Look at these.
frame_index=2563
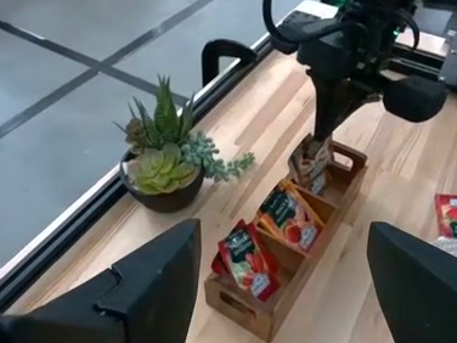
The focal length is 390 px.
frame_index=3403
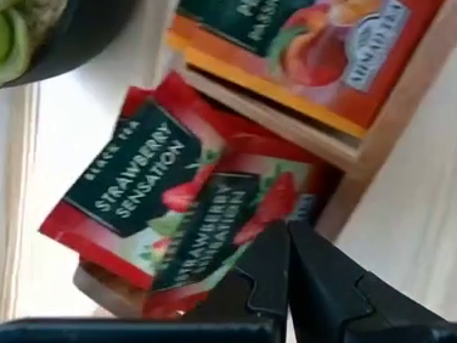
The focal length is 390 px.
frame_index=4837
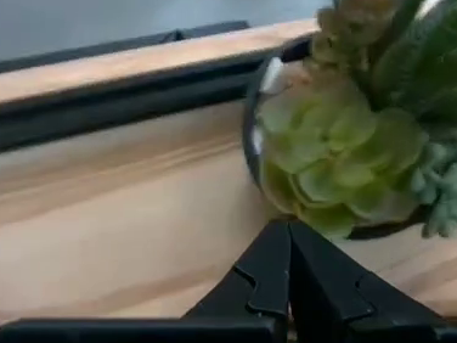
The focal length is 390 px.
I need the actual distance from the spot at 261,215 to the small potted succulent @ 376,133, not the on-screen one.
89 millimeters

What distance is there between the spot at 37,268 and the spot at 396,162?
178 millimeters

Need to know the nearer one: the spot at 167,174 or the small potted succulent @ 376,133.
the small potted succulent @ 376,133

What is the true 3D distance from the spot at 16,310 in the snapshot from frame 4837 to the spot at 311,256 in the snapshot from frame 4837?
174 millimeters

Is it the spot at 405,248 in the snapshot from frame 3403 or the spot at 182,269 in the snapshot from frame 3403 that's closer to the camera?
the spot at 182,269 in the snapshot from frame 3403

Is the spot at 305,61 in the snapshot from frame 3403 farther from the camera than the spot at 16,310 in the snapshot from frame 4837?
nope

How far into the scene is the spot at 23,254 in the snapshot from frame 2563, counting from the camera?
445 millimeters

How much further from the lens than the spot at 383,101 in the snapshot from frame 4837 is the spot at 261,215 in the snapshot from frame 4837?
68 millimeters

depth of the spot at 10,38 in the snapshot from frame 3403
130 millimeters

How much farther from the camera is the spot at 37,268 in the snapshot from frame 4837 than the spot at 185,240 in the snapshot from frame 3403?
66 millimeters

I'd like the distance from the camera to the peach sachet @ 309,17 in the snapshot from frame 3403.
118 millimeters

